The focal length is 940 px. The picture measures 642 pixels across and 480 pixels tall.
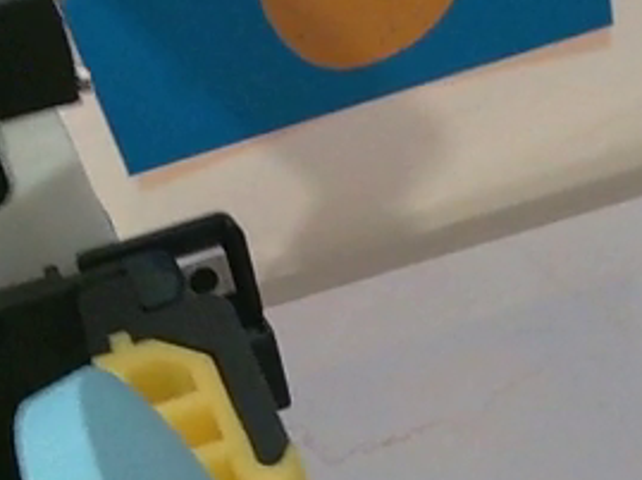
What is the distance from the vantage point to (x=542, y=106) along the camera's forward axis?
2.651ft

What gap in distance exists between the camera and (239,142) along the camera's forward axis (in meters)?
0.779

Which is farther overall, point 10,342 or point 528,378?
point 528,378

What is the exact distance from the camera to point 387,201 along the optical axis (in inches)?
32.67

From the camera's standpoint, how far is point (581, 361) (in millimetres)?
643

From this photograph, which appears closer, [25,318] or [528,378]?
[25,318]

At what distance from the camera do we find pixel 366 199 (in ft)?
2.706

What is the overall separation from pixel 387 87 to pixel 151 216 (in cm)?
22.5

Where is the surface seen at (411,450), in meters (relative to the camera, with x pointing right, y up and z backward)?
(0.060, -0.138, -0.611)

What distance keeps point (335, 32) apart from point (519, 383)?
0.307 metres

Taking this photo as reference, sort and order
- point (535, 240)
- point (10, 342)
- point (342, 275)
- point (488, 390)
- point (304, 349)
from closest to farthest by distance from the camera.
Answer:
point (10, 342), point (488, 390), point (304, 349), point (535, 240), point (342, 275)

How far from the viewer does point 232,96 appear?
760 mm

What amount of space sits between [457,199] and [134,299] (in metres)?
0.685

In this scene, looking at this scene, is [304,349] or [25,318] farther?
[304,349]

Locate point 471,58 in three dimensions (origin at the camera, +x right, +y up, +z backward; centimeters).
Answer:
(12.1, 14.6, -77.7)

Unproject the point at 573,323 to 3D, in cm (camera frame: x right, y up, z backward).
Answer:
(18.2, -6.1, -67.9)

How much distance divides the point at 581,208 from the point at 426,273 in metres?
0.181

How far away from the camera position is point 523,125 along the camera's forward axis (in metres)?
0.814

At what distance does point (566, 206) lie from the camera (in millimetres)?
861

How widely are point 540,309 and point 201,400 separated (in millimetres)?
584

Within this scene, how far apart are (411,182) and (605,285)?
7.74 inches

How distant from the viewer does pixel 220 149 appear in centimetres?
78.0

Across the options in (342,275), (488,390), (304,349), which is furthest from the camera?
(342,275)
